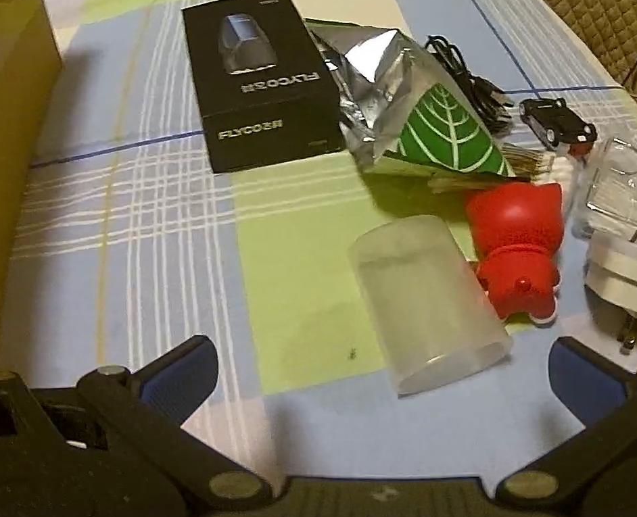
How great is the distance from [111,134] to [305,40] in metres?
0.141

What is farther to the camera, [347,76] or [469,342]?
[347,76]

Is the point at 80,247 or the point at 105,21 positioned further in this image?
the point at 105,21

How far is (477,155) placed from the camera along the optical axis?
24.4 centimetres

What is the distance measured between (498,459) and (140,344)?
6.70 inches

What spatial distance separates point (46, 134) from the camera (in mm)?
310

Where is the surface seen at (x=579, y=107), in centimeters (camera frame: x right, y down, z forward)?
(19.1, -11.1, 32.4)

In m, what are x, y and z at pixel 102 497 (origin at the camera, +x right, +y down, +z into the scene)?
(-0.030, 0.032, 0.058)

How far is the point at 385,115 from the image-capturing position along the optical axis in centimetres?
25.2

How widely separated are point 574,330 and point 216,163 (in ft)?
0.694

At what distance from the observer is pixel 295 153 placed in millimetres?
290

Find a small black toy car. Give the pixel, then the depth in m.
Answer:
(556, 122), 0.283 m

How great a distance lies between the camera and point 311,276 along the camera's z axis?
0.818 feet

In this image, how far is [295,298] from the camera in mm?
243

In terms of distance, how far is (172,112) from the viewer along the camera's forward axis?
318 millimetres

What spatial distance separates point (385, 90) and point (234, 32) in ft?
0.348

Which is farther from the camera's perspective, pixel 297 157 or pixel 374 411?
pixel 297 157

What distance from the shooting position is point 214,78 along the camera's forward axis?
269mm
